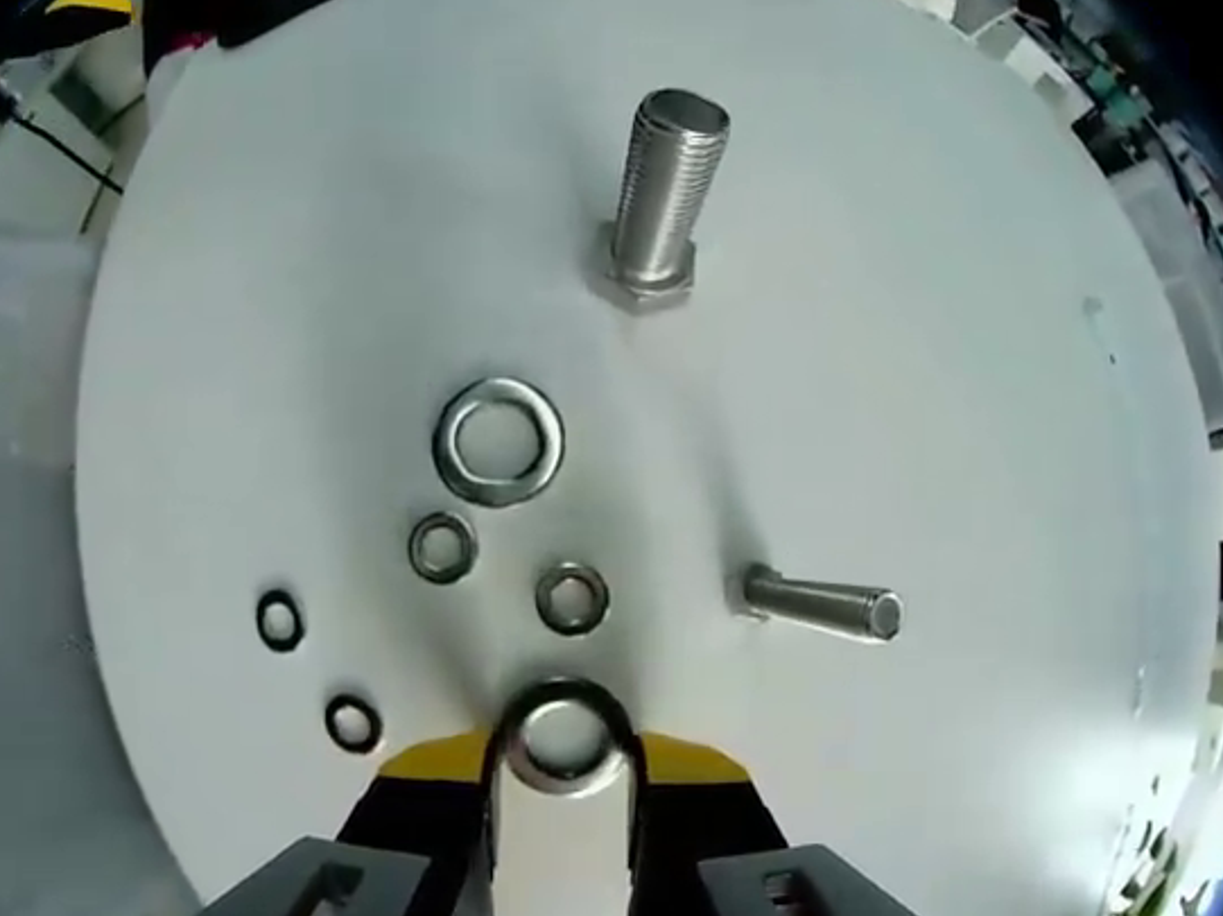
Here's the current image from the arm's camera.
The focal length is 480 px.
(1) After a 180-degree roll of the camera about its lens axis, is the large bolt at pixel column 681, row 132 pictured to the right or left of the washer at pixel column 491, row 392?
Solution: left
(2) If the large bolt at pixel column 681, row 132 and the washer at pixel column 491, row 392 swapped places, which way would the large bolt at pixel column 681, row 132 have to move across the image, right or left?
Solution: left
